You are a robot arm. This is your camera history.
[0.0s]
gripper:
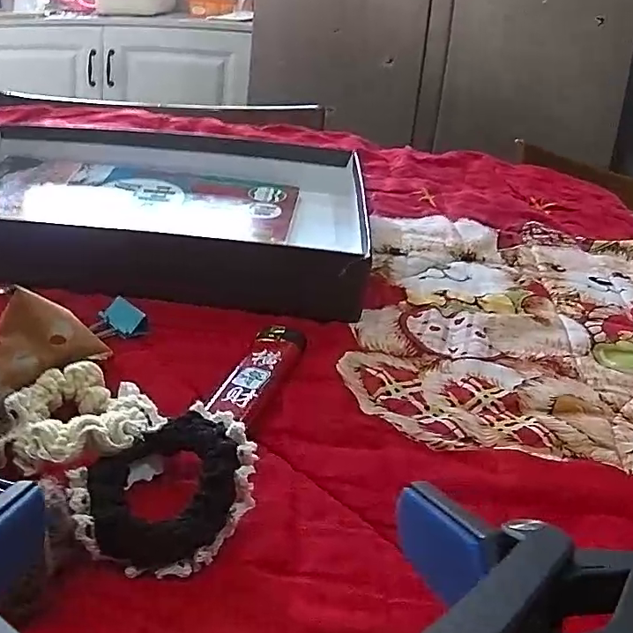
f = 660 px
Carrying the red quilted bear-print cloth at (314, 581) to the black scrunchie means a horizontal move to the left in the frame.
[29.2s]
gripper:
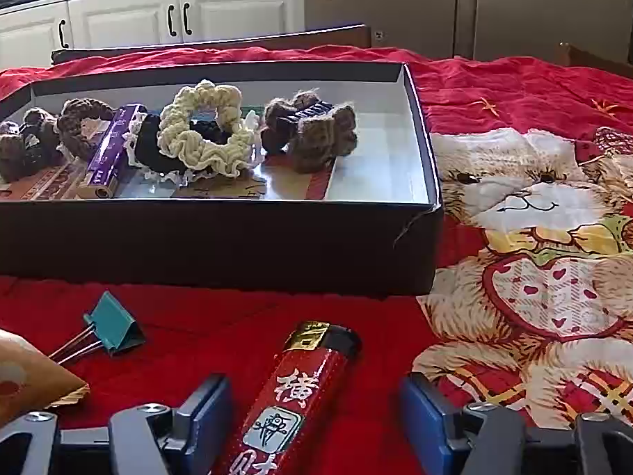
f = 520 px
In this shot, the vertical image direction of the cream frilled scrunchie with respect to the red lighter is up.
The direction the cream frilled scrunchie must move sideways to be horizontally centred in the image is right.
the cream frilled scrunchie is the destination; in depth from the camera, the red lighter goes farther
